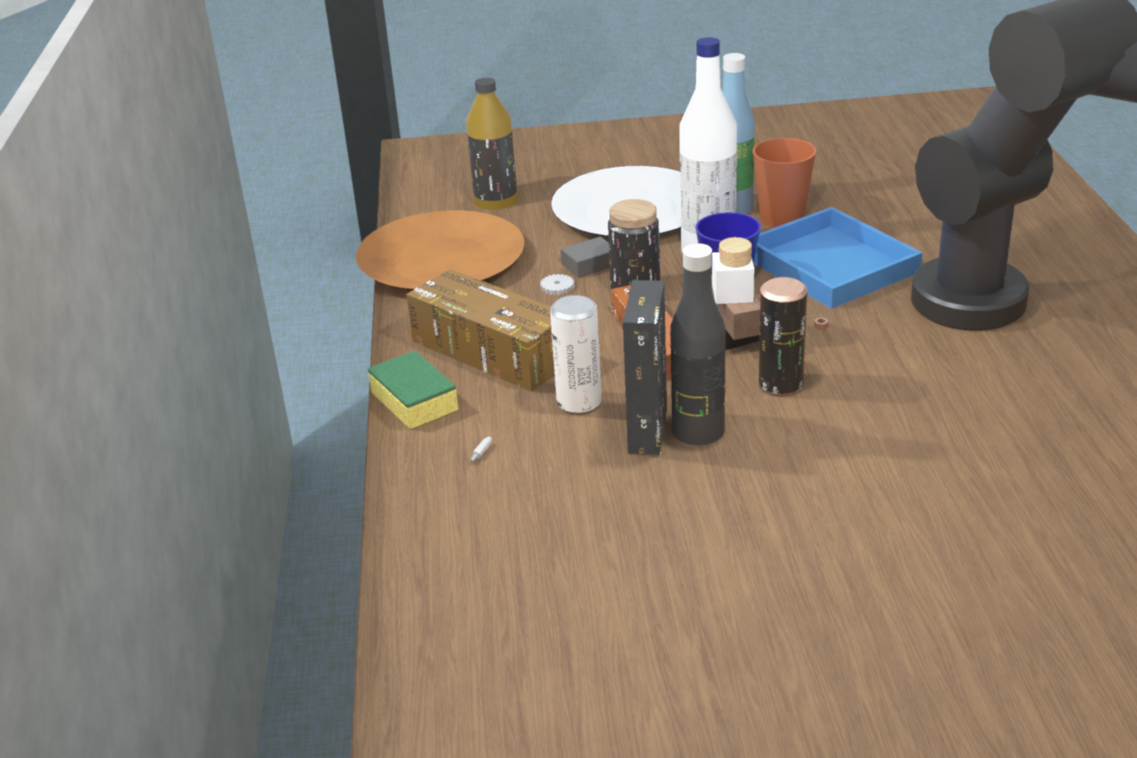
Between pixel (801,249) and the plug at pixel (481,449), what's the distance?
2.0 feet

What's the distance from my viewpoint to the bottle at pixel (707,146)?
6.1 feet

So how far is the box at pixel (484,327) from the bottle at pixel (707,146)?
1.3 feet

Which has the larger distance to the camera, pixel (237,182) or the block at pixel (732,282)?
pixel (237,182)

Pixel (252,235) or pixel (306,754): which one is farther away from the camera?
pixel (252,235)

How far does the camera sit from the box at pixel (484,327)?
5.6 feet

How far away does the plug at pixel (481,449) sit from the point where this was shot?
5.2 feet

